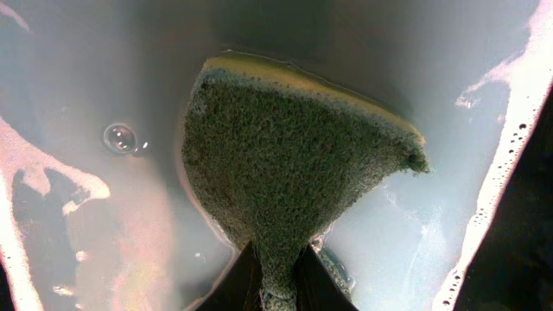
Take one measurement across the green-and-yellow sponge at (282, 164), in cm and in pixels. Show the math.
Real size ≈ 5.6 cm
Endpoints: (195, 81), (338, 217)
Size in the image = sqrt((338 - 195)^2 + (217 - 81)^2) = 197 px
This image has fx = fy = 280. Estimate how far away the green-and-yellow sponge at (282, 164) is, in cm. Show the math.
Distance = focal length * real size / size in the image = 280 * 5.6 / 197 = 8.0 cm
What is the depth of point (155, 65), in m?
0.079
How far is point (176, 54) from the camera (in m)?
0.078
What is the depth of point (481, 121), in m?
0.090
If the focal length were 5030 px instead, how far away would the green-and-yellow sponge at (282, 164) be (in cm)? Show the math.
Distance = focal length * real size / size in the image = 5030 * 5.6 / 197 = 143.0 cm
